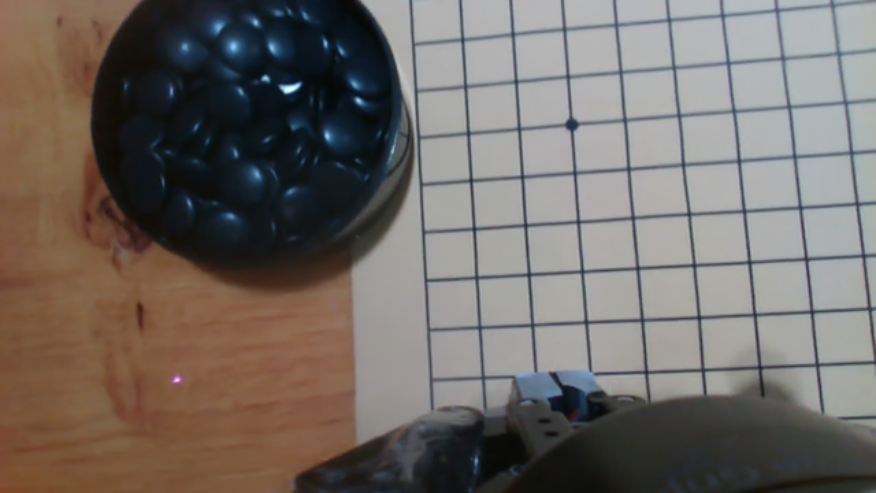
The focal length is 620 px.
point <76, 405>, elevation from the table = 0.0 inches
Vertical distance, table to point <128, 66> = 1.5 inches
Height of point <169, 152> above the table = 1.5 inches
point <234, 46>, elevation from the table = 1.4 inches
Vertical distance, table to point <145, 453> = 0.0 inches
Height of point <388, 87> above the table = 1.7 inches
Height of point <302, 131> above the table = 1.4 inches
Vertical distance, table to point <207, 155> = 1.5 inches
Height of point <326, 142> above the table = 1.5 inches
